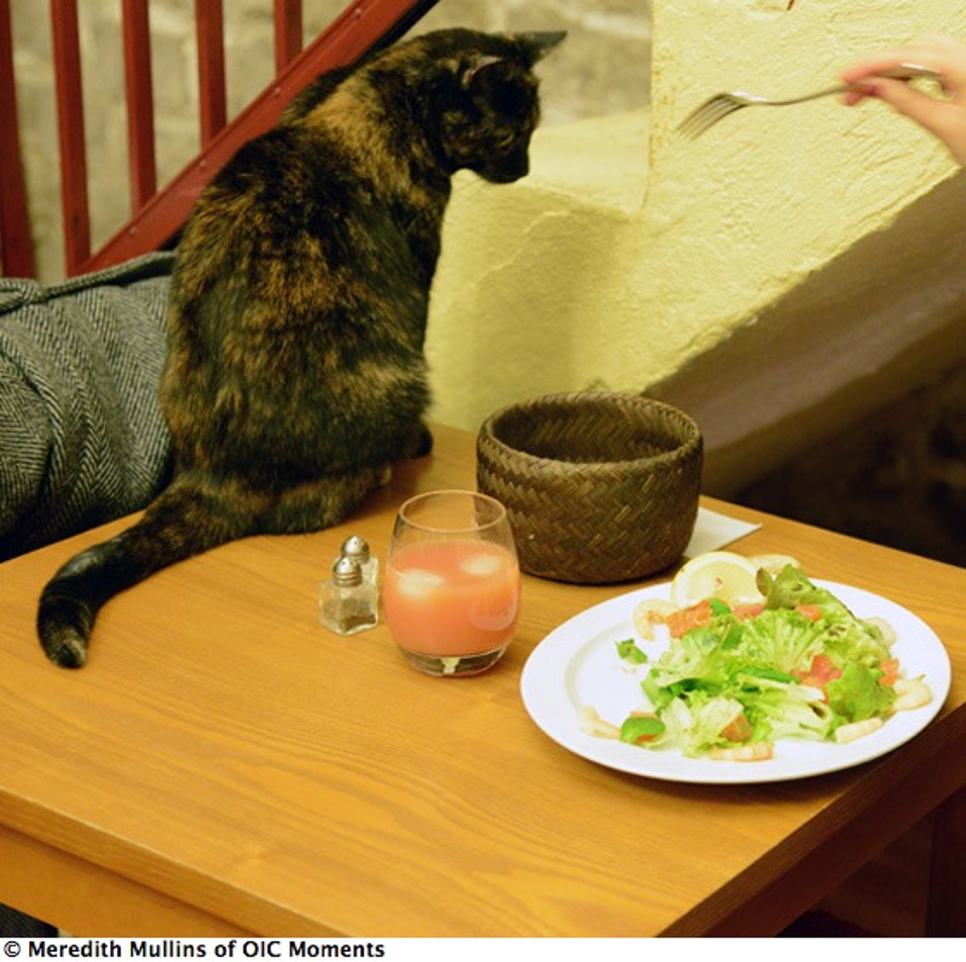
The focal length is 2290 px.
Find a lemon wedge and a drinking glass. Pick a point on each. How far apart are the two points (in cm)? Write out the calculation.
Lemon wedge: at (716, 580), depth ≈ 143.8 cm
Drinking glass: at (452, 581), depth ≈ 138.7 cm
Difference across the image ≈ 16.5 cm
Depth difference = 143.8 - 138.7 = 5.1 cm
Distance = √(difference across the image² + depth difference²) = √(16.5² + 5.1²) = 17.3 cm
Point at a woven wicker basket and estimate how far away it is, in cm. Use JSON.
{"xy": [594, 483], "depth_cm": 149.2}
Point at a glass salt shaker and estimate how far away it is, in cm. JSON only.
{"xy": [347, 599], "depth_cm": 147.4}
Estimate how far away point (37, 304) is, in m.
1.759
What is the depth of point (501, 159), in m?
1.787
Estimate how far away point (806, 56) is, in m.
1.669
